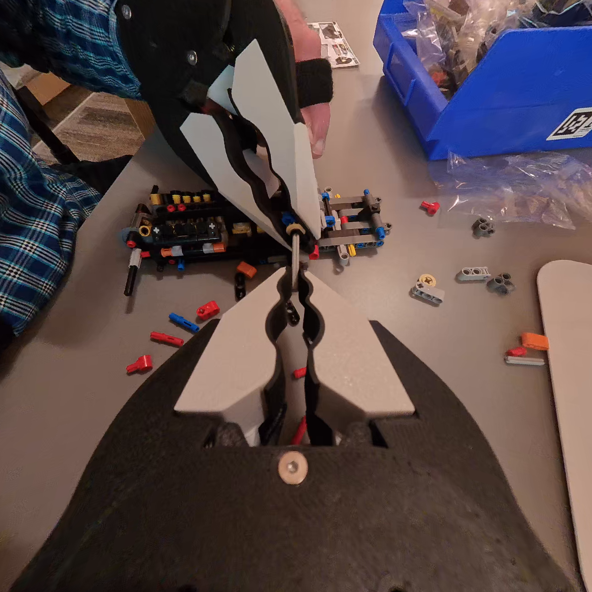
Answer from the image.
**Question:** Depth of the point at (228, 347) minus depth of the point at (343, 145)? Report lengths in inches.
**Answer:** Around -7.5 in.

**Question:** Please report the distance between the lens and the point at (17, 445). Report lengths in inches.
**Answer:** Around 5.8 in.

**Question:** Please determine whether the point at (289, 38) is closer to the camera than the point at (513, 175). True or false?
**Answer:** True.

